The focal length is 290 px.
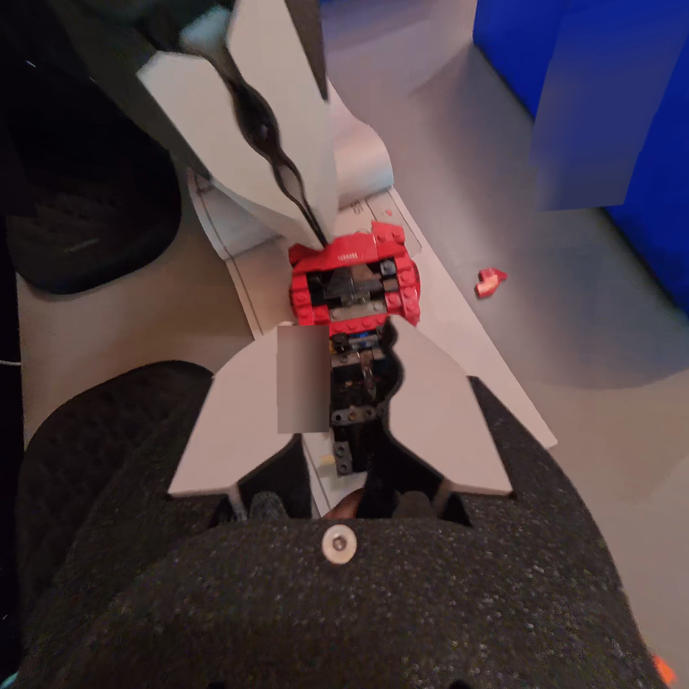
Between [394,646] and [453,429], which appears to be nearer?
[394,646]

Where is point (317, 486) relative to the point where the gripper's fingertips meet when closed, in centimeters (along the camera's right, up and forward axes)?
(-1.3, -8.7, 1.4)

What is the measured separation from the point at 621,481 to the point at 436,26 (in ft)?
1.125

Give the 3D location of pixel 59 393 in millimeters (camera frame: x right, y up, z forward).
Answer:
(-189, -32, 192)

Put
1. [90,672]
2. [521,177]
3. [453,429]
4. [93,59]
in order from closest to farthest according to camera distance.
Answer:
1. [90,672]
2. [453,429]
3. [93,59]
4. [521,177]

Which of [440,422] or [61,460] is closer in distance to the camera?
[440,422]

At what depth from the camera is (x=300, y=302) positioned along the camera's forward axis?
6.15 inches

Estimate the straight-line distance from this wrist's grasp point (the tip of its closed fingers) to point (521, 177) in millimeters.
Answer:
163

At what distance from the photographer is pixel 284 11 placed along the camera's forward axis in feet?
0.353

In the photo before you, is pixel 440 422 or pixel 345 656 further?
pixel 440 422

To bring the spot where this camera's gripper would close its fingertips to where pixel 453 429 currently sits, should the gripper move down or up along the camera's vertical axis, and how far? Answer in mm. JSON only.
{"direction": "down", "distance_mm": 32}

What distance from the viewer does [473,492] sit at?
62mm

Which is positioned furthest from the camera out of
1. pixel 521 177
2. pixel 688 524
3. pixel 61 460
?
pixel 521 177

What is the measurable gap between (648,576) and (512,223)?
0.193 m

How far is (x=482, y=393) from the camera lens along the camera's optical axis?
0.283ft

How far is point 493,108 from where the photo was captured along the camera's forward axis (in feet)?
0.682

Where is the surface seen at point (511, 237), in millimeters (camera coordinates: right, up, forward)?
(105, 67, 182)

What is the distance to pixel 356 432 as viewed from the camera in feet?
0.500

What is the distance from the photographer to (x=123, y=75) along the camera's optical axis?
11.1 cm

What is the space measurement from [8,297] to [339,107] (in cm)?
28.4

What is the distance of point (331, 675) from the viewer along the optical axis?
3.7 cm

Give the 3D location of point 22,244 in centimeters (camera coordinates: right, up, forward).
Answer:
(-22.6, 7.1, 20.3)

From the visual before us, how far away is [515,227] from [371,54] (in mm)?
190

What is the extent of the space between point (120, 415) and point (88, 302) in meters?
0.100

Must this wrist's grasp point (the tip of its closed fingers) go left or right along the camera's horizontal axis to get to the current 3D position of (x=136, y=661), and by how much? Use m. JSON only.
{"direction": "left", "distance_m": 0.026}

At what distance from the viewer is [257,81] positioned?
0.114m

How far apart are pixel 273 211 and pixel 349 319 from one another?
6.7 cm
